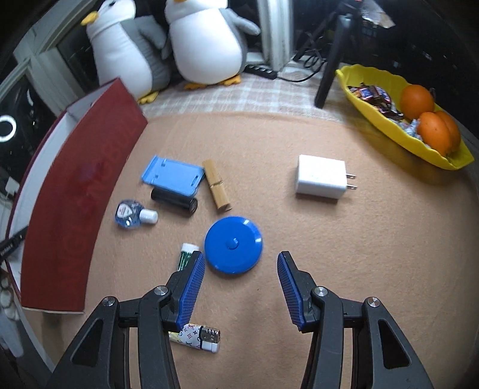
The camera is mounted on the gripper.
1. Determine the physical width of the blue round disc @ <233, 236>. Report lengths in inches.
2 in.
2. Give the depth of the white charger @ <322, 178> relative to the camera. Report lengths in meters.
0.15 m.
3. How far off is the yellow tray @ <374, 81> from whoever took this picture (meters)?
0.20 m.
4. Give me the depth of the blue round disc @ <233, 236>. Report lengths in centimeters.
15 cm.
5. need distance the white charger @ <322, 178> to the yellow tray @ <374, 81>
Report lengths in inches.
10 in.
